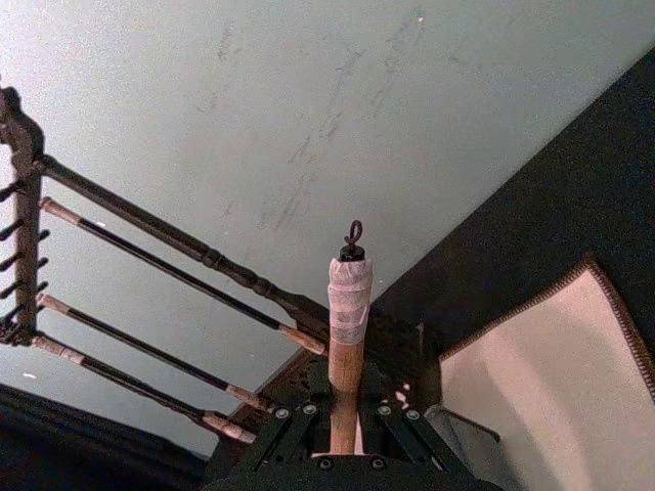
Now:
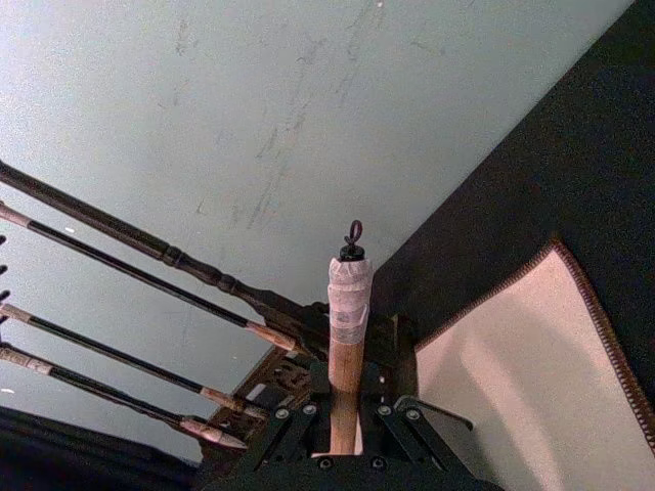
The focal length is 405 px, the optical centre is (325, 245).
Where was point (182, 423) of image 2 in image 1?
[205, 418]
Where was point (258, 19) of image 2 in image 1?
[300, 30]
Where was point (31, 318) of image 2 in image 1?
[70, 310]
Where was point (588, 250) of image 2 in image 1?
[623, 270]
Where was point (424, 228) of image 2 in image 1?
[450, 238]
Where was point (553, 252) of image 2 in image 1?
[587, 272]
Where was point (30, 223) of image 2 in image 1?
[80, 221]
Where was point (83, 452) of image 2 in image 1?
[99, 440]
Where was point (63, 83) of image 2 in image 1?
[108, 85]
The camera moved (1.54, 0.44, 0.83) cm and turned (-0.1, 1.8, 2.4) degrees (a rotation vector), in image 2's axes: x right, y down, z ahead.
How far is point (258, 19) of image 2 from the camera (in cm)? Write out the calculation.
Match in image 1: (300, 30)
Lens distortion: small
Corrected for the turn = (300, 30) rotated by (0.1, -1.8, -2.4) degrees = (278, 30)
Disparity in x = 278 - 258 = 20 px
Pixels from centre = 278 - 325 = -47 px
Depth = (focal length * move right - pixels from centre * move ahead) / disparity = (405 * 1.54 - (-47) * 0.83) / 20 = (623.7 - (-39.01)) / 20 = 662.71 / 20 = 33.1 cm
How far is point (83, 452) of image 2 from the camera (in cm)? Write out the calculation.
Match in image 1: (99, 440)
Lens distortion: small
Corrected for the turn = (99, 440) rotated by (0.1, -1.8, -2.4) degrees = (91, 452)
Disparity in x = 91 - 83 = 8 px, too small to triangulate
Estimated depth: about 92.3 cm
